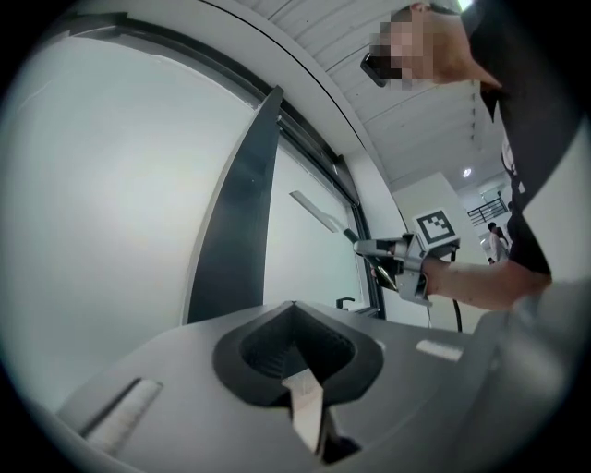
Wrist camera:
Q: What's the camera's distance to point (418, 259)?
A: ~17.1 centimetres
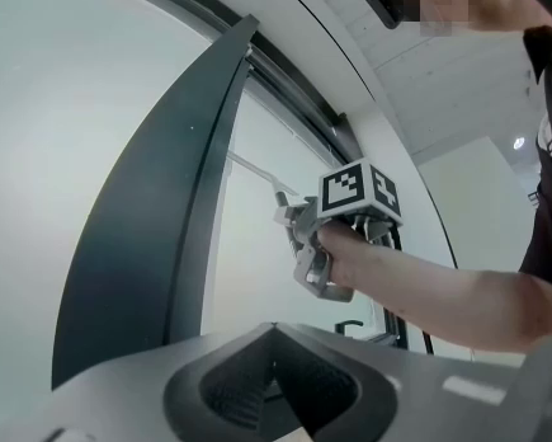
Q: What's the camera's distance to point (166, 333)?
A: ~12.3 centimetres
